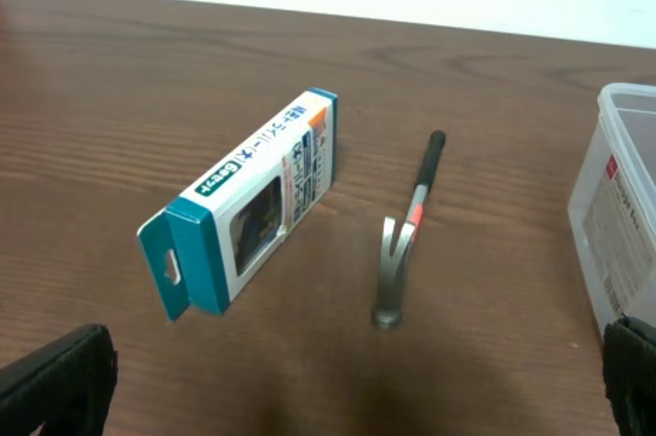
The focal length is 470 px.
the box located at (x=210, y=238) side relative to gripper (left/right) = left
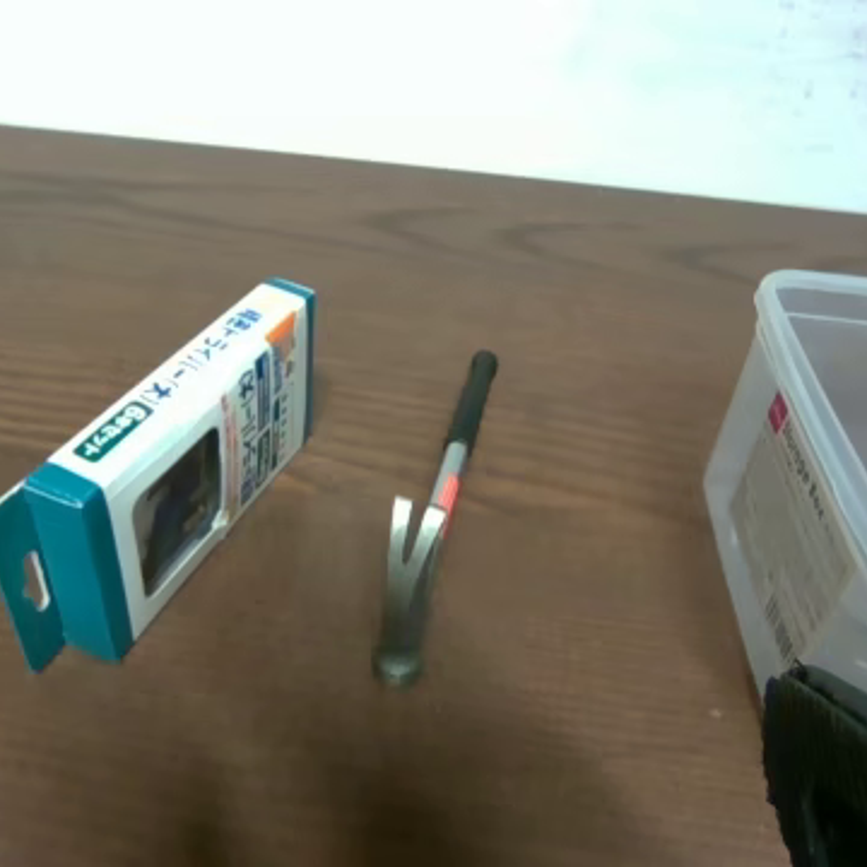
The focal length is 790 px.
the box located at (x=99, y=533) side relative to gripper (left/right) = left
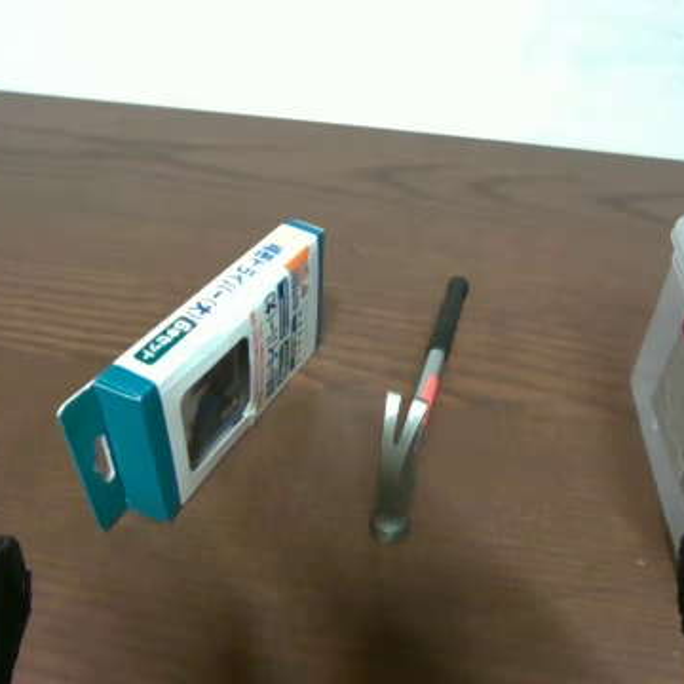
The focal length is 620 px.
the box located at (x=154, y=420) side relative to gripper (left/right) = left
